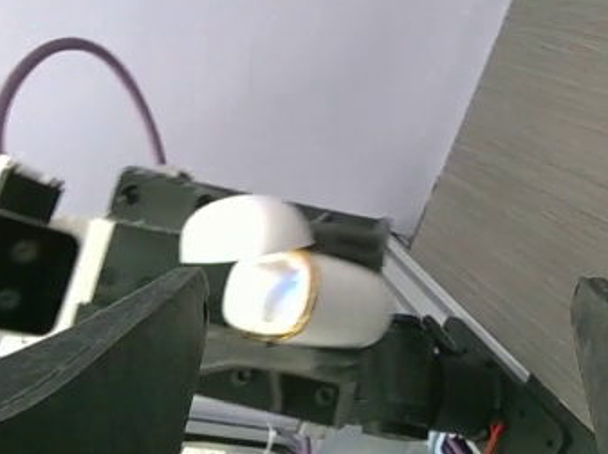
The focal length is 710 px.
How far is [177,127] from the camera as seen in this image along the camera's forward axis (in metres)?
0.75

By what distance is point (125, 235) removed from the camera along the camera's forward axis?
273 mm

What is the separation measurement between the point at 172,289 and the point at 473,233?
1.863 ft

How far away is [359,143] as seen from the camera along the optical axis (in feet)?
2.64

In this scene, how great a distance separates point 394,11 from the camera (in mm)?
761

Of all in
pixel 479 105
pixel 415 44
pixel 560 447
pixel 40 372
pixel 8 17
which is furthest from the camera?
pixel 415 44

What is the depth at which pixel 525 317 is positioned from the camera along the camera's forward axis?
1.872 feet

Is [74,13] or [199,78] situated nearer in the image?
[74,13]

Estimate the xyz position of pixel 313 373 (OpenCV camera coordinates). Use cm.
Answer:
(0.3, 3.9, 19.2)

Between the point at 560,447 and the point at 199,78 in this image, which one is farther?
the point at 199,78

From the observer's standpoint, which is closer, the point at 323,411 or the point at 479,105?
the point at 323,411

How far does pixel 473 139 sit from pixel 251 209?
0.58m

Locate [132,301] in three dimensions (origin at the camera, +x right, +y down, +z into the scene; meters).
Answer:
(-0.030, 0.013, 0.130)

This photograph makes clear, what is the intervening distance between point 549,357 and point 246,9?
0.45 m

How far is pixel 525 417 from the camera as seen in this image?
0.53 meters

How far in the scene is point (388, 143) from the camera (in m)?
0.81

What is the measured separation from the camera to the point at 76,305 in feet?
0.91

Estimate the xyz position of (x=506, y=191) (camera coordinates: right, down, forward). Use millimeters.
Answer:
(189, -33, 641)

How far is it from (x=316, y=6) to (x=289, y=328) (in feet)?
2.05

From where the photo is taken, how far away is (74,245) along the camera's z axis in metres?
0.28

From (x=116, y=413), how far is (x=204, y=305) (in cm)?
4.9

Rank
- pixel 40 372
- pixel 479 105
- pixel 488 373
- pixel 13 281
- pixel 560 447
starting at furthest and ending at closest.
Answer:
pixel 479 105, pixel 488 373, pixel 560 447, pixel 13 281, pixel 40 372

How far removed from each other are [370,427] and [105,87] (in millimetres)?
425
